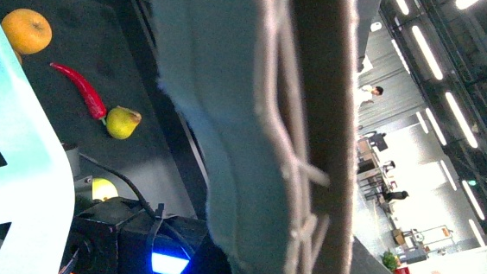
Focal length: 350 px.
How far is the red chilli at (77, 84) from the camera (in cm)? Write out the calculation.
Physical size ≈ 13.3 cm
Edge pixels: (61, 64), (104, 117)
Size in pixels = √((104 − 61)² + (117 − 64)²) = 68 px
Distance from the camera = focal length × physical size ÷ size in pixels = 350 × 13.3 ÷ 68 = 68.5 cm
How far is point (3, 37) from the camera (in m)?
0.192
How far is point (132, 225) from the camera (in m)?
0.338
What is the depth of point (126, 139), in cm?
77.3
